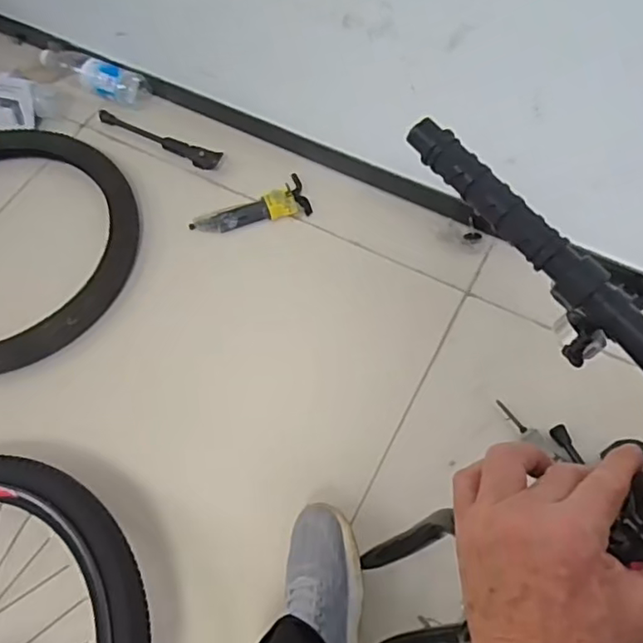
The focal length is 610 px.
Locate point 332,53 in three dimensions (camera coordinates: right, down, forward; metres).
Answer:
(0.017, -0.404, 0.914)

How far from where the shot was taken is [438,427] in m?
0.909

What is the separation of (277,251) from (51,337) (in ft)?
1.269

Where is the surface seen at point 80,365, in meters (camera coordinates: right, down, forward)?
(-0.365, 0.066, 0.917)

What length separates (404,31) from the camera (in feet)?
2.682

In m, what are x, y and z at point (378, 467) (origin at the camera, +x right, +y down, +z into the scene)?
(0.083, 0.213, 0.886)

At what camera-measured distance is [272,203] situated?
1055 millimetres

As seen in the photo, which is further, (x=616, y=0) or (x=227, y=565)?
(x=227, y=565)

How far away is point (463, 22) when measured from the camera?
76.4 cm

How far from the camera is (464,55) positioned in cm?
79.4

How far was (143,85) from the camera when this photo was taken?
1.167m

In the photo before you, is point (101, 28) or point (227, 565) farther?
point (101, 28)

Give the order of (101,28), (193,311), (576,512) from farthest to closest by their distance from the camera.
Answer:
(101,28) > (193,311) > (576,512)

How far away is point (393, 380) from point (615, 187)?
42.0cm

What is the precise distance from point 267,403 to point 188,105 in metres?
0.617

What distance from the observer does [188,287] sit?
100.2 cm

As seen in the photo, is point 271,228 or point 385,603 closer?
point 385,603

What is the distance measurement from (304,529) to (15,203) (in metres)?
0.761

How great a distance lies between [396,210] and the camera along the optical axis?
3.392 ft

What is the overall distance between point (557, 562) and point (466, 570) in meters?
0.058

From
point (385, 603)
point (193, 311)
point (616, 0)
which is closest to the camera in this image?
point (616, 0)

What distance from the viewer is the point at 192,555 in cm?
81.8

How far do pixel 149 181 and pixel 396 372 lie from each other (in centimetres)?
55.9
